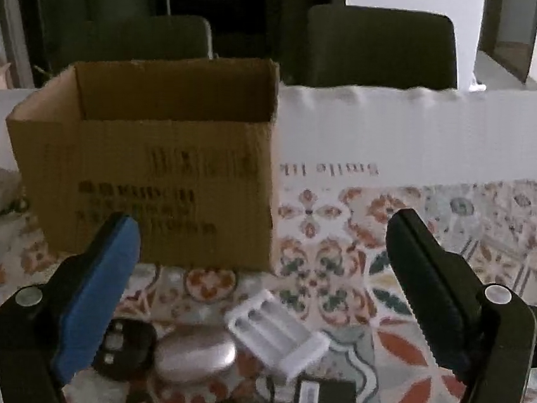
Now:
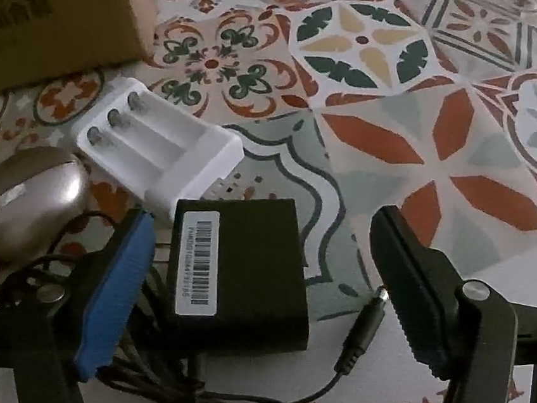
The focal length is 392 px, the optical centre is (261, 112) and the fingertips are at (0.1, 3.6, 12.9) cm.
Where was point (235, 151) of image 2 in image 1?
[324, 347]
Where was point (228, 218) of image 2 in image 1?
[323, 387]
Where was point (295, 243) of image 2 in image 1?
out of view
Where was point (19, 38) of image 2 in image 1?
[184, 239]
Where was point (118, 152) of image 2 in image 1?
[253, 335]
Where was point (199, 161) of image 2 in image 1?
[306, 352]
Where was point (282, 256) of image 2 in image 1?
out of view
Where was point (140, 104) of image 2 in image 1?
[268, 307]
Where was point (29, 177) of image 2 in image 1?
[206, 346]
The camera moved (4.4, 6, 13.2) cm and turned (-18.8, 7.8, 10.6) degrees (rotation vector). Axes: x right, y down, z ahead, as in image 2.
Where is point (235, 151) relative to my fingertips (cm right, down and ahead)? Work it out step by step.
Match in image 1: (324, 347)
Lens distortion: too large to triangulate
Depth by eye ≈ 16.5 cm
Right of the camera = (x − centre x) × depth / focal length = (235 − 261) × 16.5 / 392 = -1.1 cm
Down from the camera = (y − centre y) × depth / focal length = (151 − 112) × 16.5 / 392 = 1.6 cm
Offset = (right, down, depth) − fingertips = (-1.1, 1.6, 16.5) − (0.1, 3.6, 12.9) = (-1.2, -2.0, 3.6) cm
Between the fingers? no
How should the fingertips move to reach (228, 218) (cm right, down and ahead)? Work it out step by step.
Match in image 1: (323, 387)
Lens distortion: too large to triangulate
Depth by eye ≈ 12.2 cm
Right of the camera = (x − centre x) × depth / focal length = (228 − 261) × 12.2 / 392 = -1.0 cm
Down from the camera = (y − centre y) × depth / focal length = (218 − 112) × 12.2 / 392 = 3.3 cm
Offset = (right, down, depth) − fingertips = (-1.0, 3.3, 12.2) − (0.1, 3.6, 12.9) = (-1.1, -0.3, -0.7) cm
Between the fingers? yes
